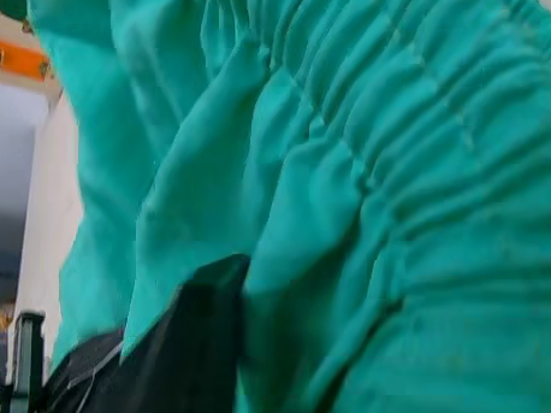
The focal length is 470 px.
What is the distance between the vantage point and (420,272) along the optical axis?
71 millimetres

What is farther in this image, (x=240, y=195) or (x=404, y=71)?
(x=240, y=195)

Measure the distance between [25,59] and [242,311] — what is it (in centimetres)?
65.7

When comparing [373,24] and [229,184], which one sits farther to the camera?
[229,184]

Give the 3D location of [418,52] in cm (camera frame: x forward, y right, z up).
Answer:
(7.1, 2.2, 2.4)

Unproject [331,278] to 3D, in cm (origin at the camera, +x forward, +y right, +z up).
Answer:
(8.2, 1.0, -1.3)

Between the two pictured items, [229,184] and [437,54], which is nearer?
[437,54]

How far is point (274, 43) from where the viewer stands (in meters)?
0.091

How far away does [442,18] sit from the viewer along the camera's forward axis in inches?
2.75

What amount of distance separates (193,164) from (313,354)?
4.9 centimetres

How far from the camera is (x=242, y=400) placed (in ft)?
0.282

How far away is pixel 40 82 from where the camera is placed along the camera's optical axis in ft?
2.144

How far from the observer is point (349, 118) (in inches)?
3.11

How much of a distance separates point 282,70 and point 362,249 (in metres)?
0.038

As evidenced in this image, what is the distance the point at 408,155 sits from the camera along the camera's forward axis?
2.80 inches

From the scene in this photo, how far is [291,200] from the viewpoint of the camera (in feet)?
0.276

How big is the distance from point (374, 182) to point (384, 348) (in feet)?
0.089

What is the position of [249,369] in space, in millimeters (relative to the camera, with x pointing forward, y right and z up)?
(85, -5, -29)

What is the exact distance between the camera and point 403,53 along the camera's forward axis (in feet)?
0.238

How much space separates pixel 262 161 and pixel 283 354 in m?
0.037

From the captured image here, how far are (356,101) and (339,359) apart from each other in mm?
43
